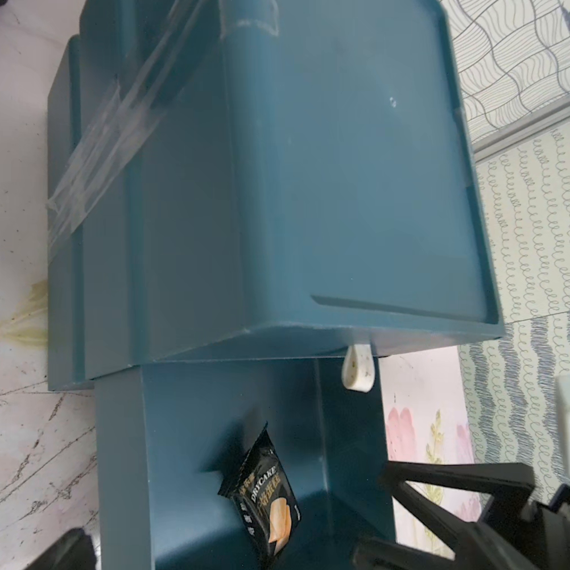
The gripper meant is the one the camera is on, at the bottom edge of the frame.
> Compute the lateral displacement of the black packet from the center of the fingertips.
Left 0.014 meters
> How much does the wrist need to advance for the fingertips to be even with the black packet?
0.126 meters
